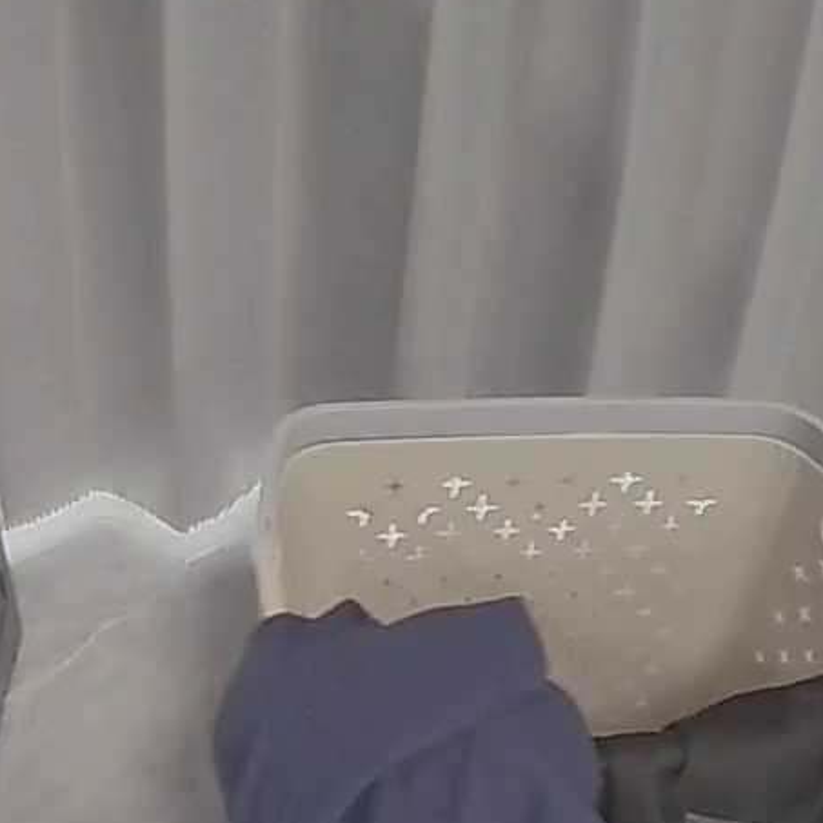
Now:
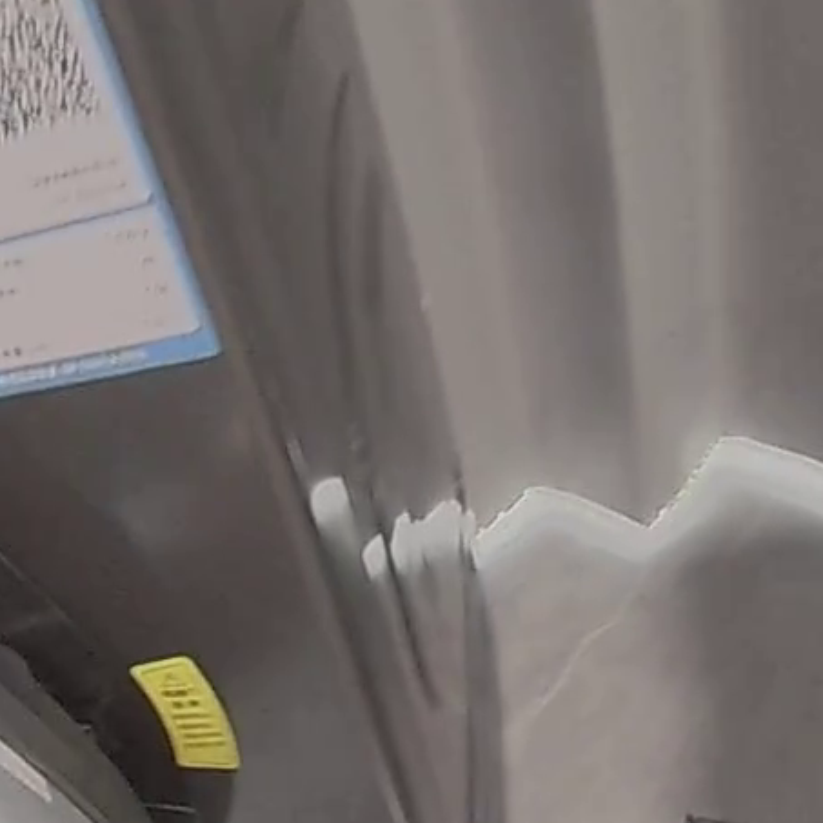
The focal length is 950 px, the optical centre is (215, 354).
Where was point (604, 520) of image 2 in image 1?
[150, 526]
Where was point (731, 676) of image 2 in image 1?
[225, 669]
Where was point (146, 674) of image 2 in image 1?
out of view
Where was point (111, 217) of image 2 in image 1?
out of view
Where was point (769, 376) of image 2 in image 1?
hidden
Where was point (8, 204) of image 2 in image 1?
out of view
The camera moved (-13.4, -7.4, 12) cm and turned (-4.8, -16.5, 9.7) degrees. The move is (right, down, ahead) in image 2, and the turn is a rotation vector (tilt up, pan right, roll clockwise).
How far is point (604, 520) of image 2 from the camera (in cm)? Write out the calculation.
Match in image 1: (150, 526)
Lens distortion: too large to triangulate
Depth by eye ≈ 89.6 cm
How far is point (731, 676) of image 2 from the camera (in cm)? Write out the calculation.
Match in image 1: (225, 669)
Lens distortion: too large to triangulate
Depth by eye ≈ 70.7 cm
